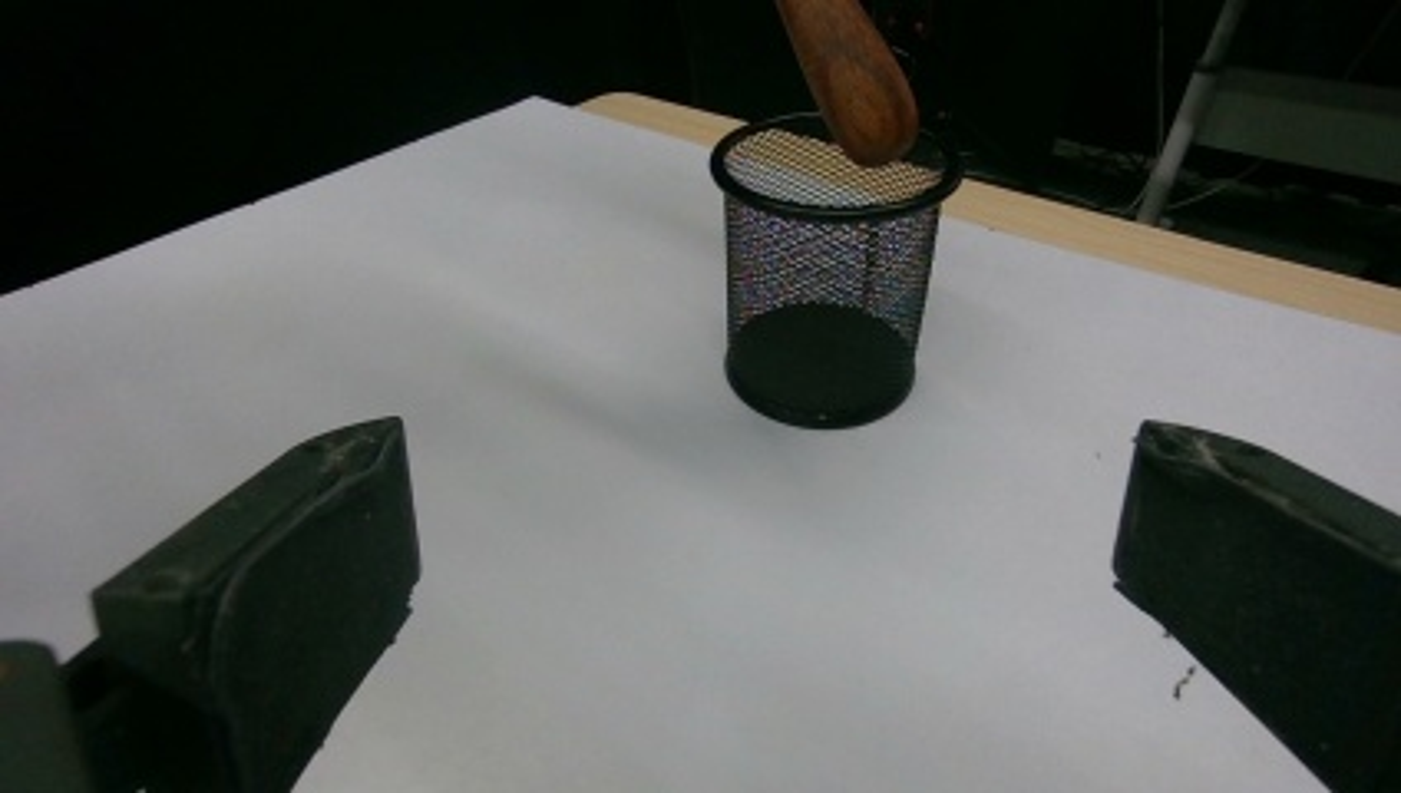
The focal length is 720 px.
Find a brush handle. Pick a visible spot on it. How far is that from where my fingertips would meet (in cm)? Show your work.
Where the fingertips would meet: pixel (755, 437), depth ≈ 11.2 cm
Brush handle: pixel (857, 84), depth ≈ 22.1 cm
Forward = object depth − fingertip depth = 22.1 − 11.2 = 10.9 cm
Right of the fingertips ≈ 4.0 cm
Down from the fingertips ≈ -10.3 cm
Straight-line distance = √(forward² + right² + down²) = √(10.9² + 4.0² + (-10.3)²) = 15.5 cm
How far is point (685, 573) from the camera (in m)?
0.242
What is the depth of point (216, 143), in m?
0.769
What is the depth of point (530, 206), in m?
0.454
